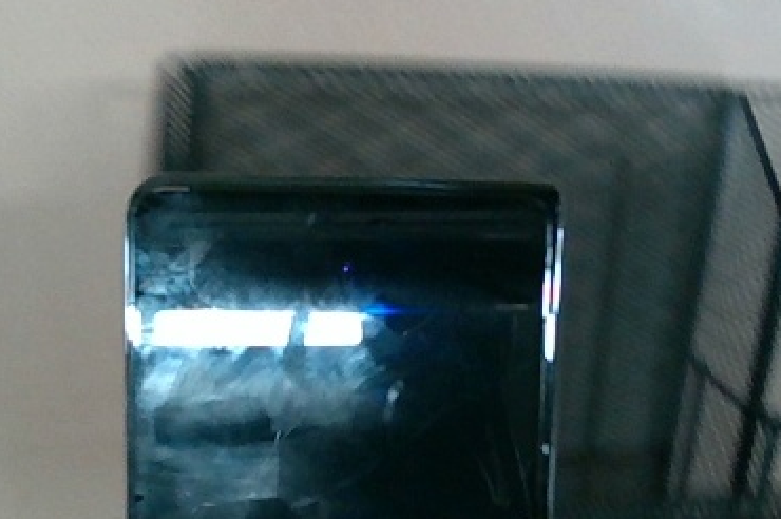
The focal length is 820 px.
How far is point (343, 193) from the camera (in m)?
0.134
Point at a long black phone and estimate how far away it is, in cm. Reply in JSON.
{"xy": [338, 342], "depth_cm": 13.7}
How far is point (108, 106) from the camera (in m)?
0.329
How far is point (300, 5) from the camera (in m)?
0.330
